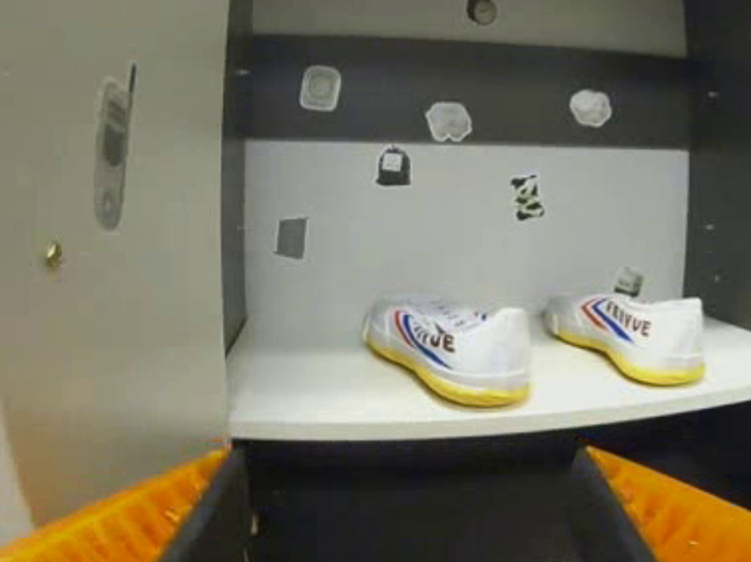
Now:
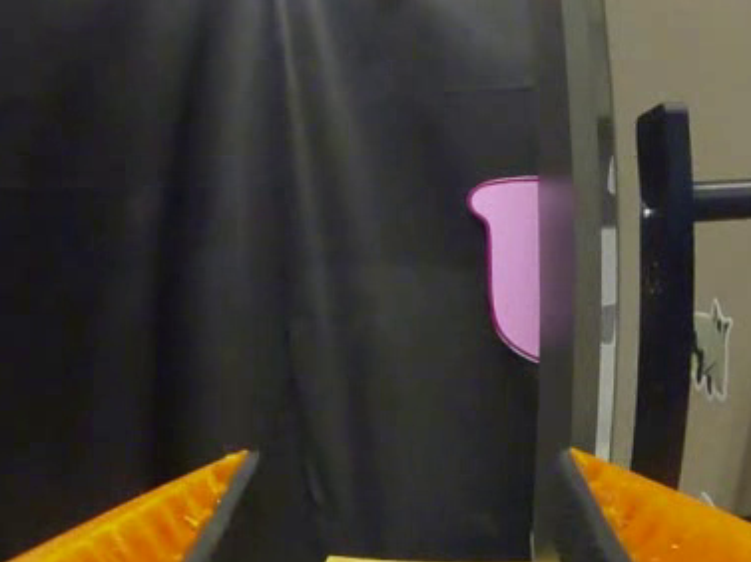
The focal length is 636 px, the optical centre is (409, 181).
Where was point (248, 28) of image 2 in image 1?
out of view
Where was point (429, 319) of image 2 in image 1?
hidden
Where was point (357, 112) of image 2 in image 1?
hidden
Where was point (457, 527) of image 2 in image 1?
hidden
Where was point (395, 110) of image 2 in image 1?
hidden
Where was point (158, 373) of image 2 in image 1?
out of view
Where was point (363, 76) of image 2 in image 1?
hidden
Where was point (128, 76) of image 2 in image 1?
out of view
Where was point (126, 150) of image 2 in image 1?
out of view
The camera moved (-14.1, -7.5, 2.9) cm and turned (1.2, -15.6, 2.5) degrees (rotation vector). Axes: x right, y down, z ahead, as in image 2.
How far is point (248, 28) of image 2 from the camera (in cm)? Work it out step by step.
Match in image 1: out of view, so can't triangulate
Depth by eye ≈ 84.7 cm
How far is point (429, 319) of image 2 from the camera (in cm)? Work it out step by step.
Match in image 1: hidden, so can't triangulate
Depth by eye ≈ 87.4 cm
